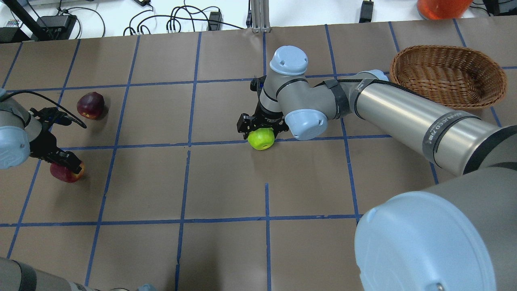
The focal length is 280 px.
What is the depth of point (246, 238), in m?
0.77
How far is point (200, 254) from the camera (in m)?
0.76
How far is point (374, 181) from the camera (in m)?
0.81
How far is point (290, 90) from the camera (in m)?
0.57
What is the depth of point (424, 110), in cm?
39.9
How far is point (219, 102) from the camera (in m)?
0.95
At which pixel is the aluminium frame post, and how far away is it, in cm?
(259, 9), 97.3 cm
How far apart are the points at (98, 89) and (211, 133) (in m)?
0.46
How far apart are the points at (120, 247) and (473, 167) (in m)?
0.81
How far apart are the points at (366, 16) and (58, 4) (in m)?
1.38
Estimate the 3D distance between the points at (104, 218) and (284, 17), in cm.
102.1
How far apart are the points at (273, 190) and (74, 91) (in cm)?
78.9
